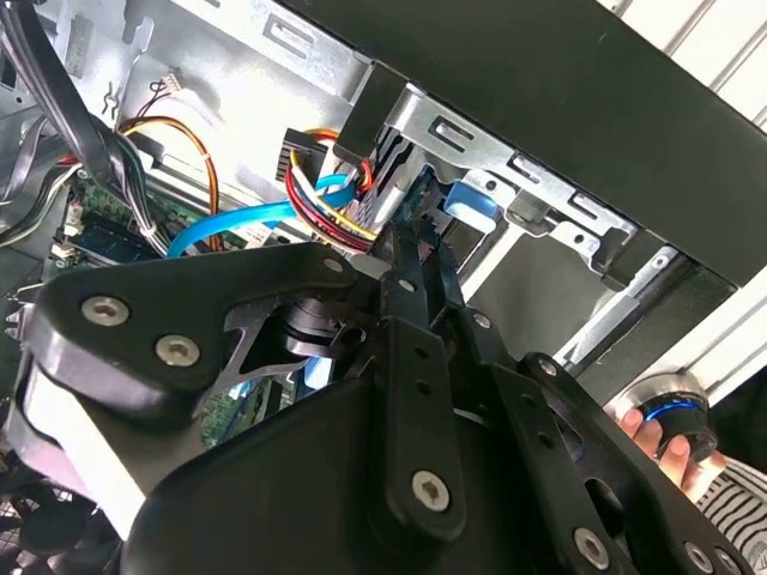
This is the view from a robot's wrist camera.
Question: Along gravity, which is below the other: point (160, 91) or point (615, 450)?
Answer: Point (160, 91)

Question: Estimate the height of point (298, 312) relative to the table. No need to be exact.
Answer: 21cm

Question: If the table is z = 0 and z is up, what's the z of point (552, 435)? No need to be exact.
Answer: 24cm

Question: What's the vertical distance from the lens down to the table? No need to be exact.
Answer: 30cm

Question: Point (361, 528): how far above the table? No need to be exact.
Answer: 26cm

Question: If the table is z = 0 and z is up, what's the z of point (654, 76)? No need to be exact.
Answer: 18cm

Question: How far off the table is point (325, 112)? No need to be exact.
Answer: 0cm

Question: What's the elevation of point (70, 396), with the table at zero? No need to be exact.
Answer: 25cm

